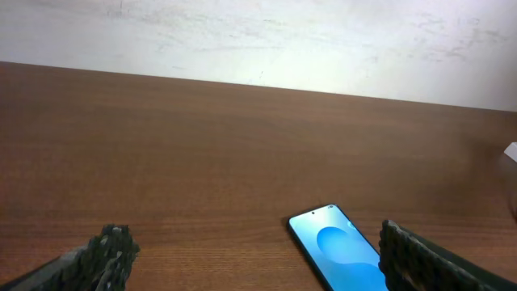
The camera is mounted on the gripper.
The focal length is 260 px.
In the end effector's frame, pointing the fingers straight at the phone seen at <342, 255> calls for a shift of 3.5 inches right and 6.1 inches down.
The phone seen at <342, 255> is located 8.6 inches from the end effector's fingertips.
